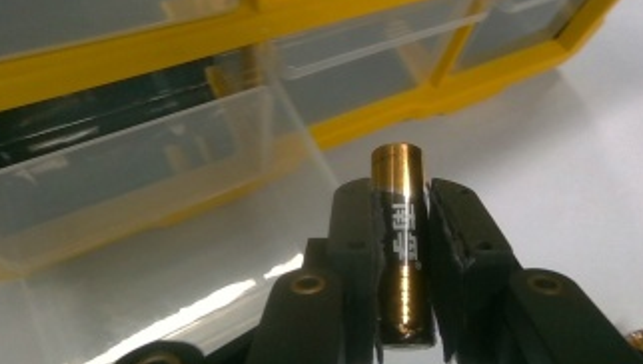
At which pixel can you see a battery, and how far away, in cm? Answer: <400, 241>, 9.2 cm
Need depth of pixel <114, 167> from the camera. Answer: about 16.2 cm
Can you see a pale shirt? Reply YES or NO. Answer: NO
